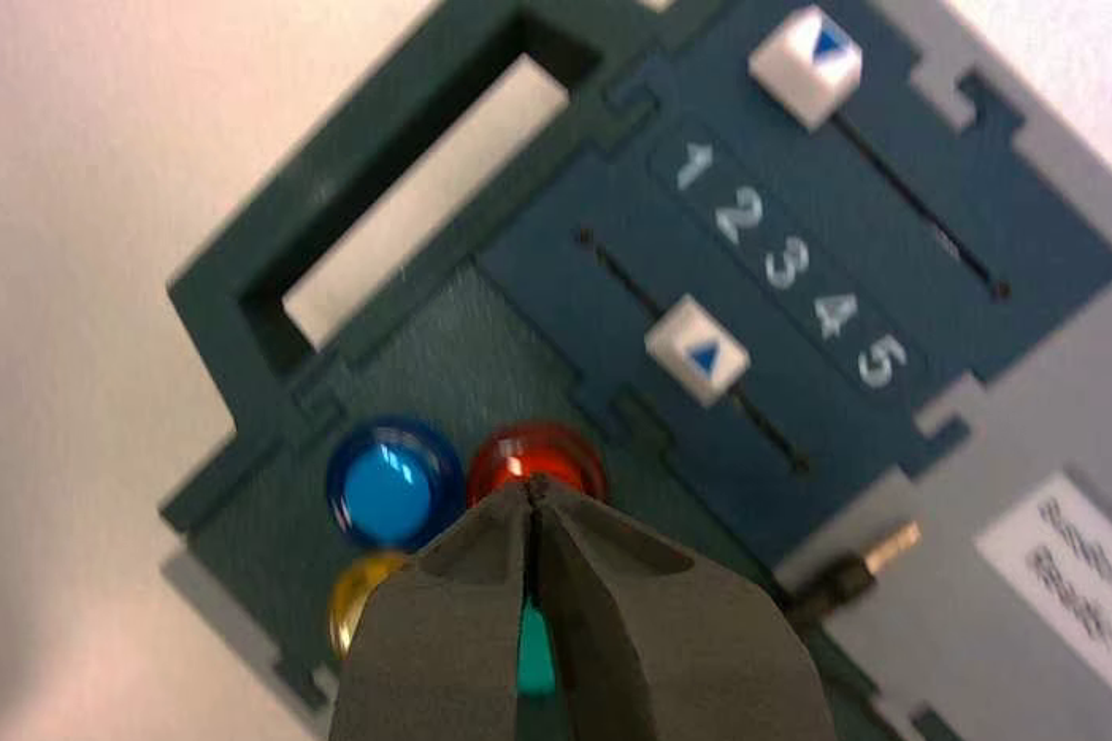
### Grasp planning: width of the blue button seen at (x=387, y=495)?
1.9 cm.

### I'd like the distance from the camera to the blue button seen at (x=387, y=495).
15.0 cm.

